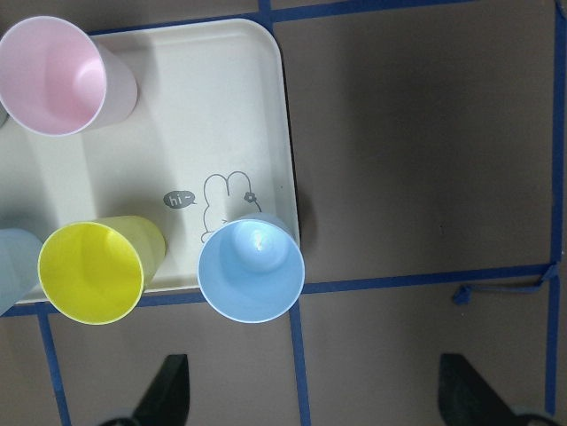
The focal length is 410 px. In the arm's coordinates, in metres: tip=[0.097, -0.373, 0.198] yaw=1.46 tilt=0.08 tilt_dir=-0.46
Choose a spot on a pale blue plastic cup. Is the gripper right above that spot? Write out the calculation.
Pale blue plastic cup: at (251, 268)
Where the gripper would land: (306, 236)
Offset right in the image ≈ -0.048 m
Offset up in the image ≈ -0.026 m
Image right, in the arm's axes = (cos(yaw), sin(yaw)) = (cos(1.46), sin(1.46)) = (0.111, 0.994)
Image up, in the arm's axes = (-sin(yaw), cos(yaw)) = (-0.994, 0.111)
Move = offset right × image right + offset up × image up = -0.048 × (0.111, 0.994) + (-0.026) × (-0.994, 0.111) = (0.021, -0.051) m
Target = tip + move = (0.097, -0.373) + (0.021, -0.051) = (0.118, -0.424) m
Length of the move = √(0.021² + (-0.051)²) = 0.055 m
Lined up (within 0.02 m)? 0.055 ≥ 0.02, so no
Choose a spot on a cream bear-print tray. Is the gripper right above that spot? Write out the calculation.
Cream bear-print tray: at (199, 155)
Where the gripper would land: (306, 236)
Offset right in the image ≈ -0.091 m
Offset up in the image ≈ 0.071 m
Image right, in the arm's axes = (cos(yaw), sin(yaw)) = (cos(1.46), sin(1.46)) = (0.111, 0.994)
Image up, in the arm's axes = (-sin(yaw), cos(yaw)) = (-0.994, 0.111)
Move = offset right × image right + offset up × image up = -0.091 × (0.111, 0.994) + 0.071 × (-0.994, 0.111) = (-0.081, -0.083) m
Target = tip + move = (0.097, -0.373) + (-0.081, -0.083) = (0.016, -0.456) m
Length of the move = √((-0.081)² + (-0.083)²) = 0.116 m
Lined up (within 0.02 m)? 0.116 ≥ 0.02, so no
